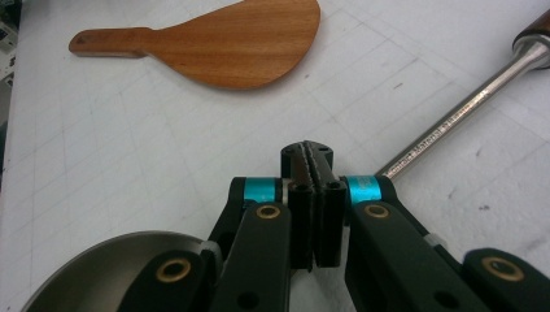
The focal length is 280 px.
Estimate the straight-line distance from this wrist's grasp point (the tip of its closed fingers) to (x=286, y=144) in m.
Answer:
0.02

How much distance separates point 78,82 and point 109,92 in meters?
0.05

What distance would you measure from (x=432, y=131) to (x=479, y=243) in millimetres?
41

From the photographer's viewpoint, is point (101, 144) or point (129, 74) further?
point (129, 74)

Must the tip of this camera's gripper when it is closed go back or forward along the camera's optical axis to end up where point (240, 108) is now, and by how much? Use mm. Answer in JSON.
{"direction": "forward", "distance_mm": 36}

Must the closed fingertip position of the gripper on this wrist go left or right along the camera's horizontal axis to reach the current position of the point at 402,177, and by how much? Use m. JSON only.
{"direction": "right", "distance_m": 0.038}

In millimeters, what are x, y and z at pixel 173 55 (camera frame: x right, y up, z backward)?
(-66, 64, -180)

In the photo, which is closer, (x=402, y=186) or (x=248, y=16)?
(x=402, y=186)

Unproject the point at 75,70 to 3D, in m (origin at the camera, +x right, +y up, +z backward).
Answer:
(-0.164, 0.069, -0.229)

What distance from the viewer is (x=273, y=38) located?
15.5 cm

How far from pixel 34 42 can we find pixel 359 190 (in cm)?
36.8

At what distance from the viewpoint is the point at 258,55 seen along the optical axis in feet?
0.50

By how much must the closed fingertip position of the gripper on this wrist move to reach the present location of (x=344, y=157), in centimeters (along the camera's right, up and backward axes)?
(1.9, 0.5, -0.3)

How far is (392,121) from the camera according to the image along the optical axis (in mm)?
116

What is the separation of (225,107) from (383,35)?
8.9cm

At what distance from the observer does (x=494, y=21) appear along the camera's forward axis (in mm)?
123

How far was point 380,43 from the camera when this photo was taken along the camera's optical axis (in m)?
0.14

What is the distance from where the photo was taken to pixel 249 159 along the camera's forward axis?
0.13 m

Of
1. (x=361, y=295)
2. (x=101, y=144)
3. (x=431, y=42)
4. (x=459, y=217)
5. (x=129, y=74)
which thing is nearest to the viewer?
(x=361, y=295)

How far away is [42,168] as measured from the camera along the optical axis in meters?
0.18

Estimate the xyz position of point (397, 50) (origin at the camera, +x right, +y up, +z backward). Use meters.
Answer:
(0.058, 0.050, -0.133)

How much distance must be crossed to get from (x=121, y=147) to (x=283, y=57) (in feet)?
0.35

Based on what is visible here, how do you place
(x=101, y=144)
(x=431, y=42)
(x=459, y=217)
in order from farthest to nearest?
(x=101, y=144) > (x=431, y=42) > (x=459, y=217)

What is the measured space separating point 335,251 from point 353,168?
4.4 centimetres

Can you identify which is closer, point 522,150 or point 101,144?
point 522,150

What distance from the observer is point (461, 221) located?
0.09 m

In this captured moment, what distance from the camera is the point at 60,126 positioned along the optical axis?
19.7 centimetres
